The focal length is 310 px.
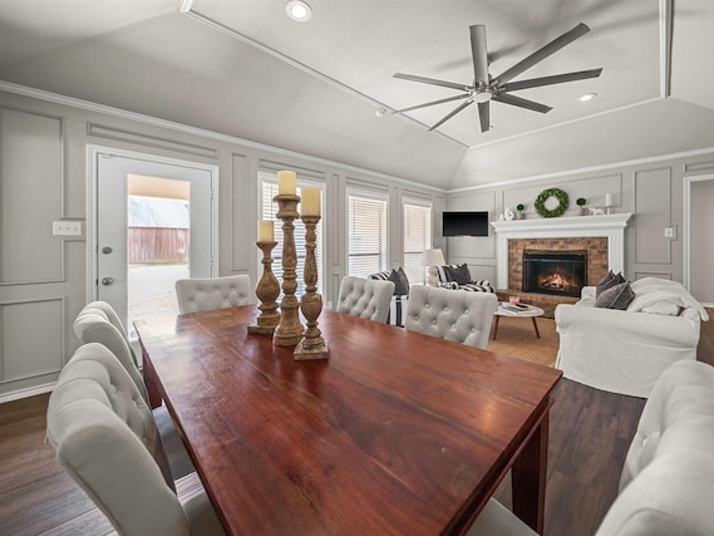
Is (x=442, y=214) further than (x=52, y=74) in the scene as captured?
Yes

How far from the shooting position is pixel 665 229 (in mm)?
4156

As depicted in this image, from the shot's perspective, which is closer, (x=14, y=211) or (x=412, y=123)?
(x=14, y=211)

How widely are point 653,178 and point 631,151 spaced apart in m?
0.51

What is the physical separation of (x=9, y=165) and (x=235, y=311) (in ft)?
7.23

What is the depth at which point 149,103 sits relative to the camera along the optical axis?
300 cm

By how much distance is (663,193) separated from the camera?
421 cm

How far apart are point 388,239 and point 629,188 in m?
3.79

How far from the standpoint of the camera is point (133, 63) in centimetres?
263

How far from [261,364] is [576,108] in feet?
15.3

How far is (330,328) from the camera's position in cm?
165

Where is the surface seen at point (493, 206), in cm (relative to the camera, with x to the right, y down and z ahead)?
(271, -121, 594)

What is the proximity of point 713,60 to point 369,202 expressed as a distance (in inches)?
157

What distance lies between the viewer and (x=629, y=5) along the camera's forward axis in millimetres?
2175

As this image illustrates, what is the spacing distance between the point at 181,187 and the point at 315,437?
3366 millimetres

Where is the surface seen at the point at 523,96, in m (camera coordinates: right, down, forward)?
(1.94, -1.99, 3.48)

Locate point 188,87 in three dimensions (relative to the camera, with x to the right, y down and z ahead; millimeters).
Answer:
(-1523, -1651, 2925)

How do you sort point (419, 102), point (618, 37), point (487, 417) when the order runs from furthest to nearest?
point (419, 102)
point (618, 37)
point (487, 417)

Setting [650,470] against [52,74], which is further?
[52,74]

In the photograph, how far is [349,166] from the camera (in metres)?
4.79

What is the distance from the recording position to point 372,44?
2.62 meters

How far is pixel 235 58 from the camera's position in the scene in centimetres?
274

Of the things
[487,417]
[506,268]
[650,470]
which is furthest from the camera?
[506,268]
